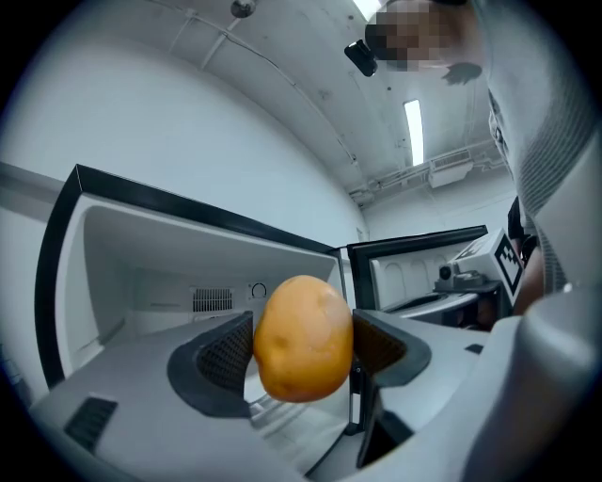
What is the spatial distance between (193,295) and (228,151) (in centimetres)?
110.6

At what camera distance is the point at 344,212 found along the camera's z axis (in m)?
2.46

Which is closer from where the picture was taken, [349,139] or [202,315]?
[202,315]

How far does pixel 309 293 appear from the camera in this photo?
84 millimetres

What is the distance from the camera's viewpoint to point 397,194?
3.10m

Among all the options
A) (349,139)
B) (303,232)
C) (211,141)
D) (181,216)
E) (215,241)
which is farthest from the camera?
(349,139)

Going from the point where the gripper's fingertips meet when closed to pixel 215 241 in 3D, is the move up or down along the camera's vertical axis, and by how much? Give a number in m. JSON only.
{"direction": "up", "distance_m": 0.053}

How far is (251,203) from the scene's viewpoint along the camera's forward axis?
984 mm

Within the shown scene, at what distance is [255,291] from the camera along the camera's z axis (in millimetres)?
364

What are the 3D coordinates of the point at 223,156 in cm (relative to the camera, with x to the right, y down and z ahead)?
(-58.0, -62.0, 87.0)

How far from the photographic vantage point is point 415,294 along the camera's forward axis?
0.24 metres

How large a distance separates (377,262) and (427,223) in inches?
136.84

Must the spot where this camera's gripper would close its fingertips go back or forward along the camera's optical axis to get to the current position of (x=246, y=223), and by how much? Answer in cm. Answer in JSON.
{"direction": "forward", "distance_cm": 4.1}

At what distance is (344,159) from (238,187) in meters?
2.17

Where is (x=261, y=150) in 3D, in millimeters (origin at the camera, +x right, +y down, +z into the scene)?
(-401, -882, 1205)

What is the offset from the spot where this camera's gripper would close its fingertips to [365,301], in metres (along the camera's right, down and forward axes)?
(0.115, 0.065, 0.142)

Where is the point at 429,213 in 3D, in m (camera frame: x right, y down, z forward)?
(2.855, -0.628, 2.529)

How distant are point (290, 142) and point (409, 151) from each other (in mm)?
2416

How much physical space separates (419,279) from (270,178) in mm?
1282

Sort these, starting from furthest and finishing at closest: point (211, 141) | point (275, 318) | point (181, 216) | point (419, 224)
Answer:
point (419, 224)
point (211, 141)
point (181, 216)
point (275, 318)

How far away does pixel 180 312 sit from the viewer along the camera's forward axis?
21.0 cm

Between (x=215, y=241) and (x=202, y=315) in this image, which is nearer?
(x=215, y=241)

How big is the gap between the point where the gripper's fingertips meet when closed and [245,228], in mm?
105

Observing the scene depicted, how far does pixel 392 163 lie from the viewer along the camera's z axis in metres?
2.49

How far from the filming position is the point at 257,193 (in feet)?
3.43

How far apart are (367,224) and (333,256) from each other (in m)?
3.52
